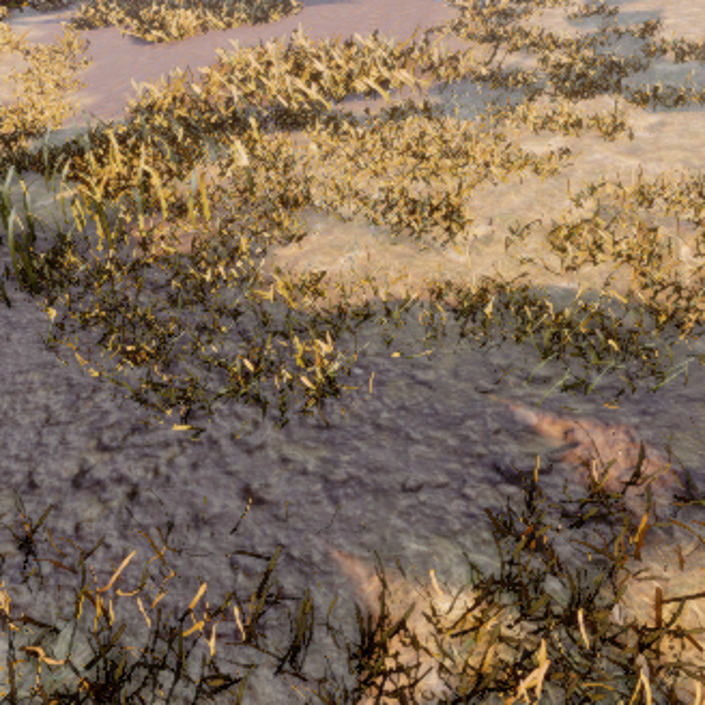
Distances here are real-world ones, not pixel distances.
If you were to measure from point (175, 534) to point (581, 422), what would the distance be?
3428mm

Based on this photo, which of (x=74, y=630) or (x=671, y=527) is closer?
(x=74, y=630)

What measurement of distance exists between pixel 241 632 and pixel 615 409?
11.7 ft

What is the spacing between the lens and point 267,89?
15.9 metres

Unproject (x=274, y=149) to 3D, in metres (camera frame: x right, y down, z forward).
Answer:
(-1.51, -3.88, 12.62)

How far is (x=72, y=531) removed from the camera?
5.36 m

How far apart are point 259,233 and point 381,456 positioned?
467 cm

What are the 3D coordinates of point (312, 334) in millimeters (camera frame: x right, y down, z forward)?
(-436, -215, 7095)

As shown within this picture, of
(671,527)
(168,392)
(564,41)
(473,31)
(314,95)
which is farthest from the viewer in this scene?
(473,31)

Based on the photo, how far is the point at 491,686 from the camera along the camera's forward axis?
433cm

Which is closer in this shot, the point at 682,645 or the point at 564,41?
the point at 682,645

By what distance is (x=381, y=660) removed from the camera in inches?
162

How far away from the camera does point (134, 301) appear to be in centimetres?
821

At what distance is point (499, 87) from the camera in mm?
14644

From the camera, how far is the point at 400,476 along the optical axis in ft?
18.7

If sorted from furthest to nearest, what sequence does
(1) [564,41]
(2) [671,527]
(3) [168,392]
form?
1. (1) [564,41]
2. (3) [168,392]
3. (2) [671,527]

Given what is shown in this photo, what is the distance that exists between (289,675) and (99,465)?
2.56 m

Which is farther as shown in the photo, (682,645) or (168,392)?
(168,392)

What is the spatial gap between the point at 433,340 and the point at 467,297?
28.9 inches

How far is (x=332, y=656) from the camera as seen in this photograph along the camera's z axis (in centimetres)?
450

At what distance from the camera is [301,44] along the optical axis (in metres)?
18.7

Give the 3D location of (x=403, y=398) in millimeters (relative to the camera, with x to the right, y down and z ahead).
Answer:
(431, 391, 6453)

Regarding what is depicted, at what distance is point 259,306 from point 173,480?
275 cm
